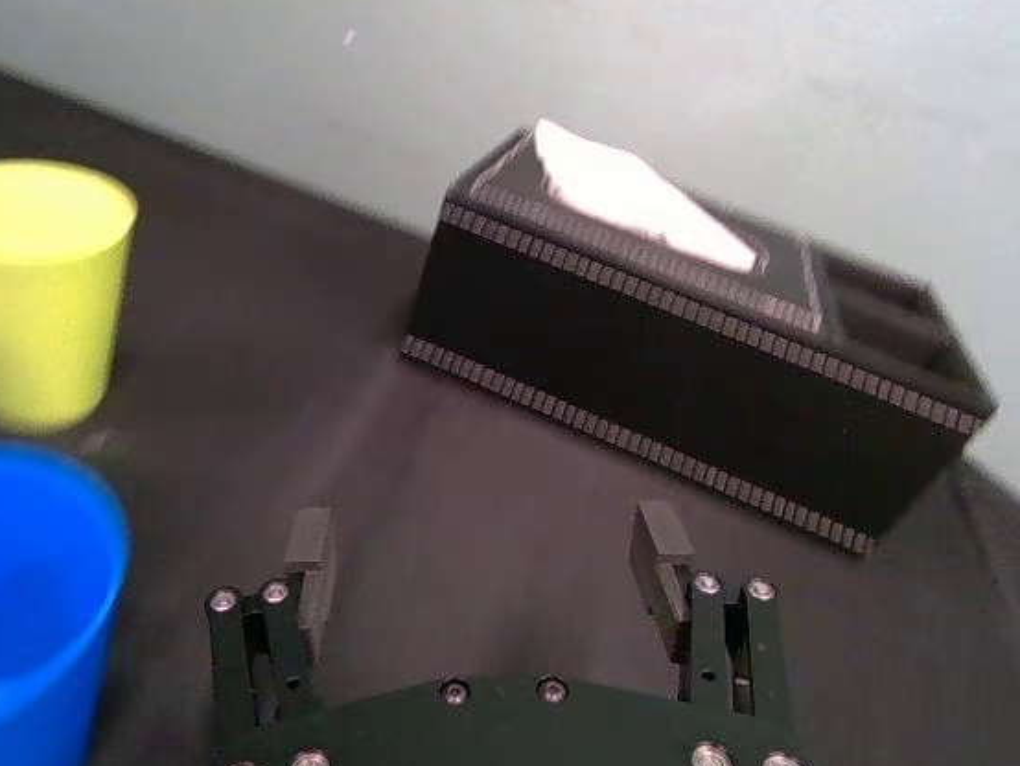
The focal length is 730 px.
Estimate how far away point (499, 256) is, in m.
0.319
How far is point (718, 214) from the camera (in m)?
0.386
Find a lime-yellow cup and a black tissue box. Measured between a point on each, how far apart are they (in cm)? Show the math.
Lime-yellow cup: at (28, 238), depth ≈ 27.2 cm
Black tissue box: at (809, 385), depth ≈ 29.7 cm
Gap across the image ≈ 31.3 cm
Depth gap = 29.7 − 27.2 = 2.5 cm
Distance = √(gap across the image² + depth gap²) = √(31.3² + 2.5²) = 31.4 cm
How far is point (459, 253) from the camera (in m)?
0.325
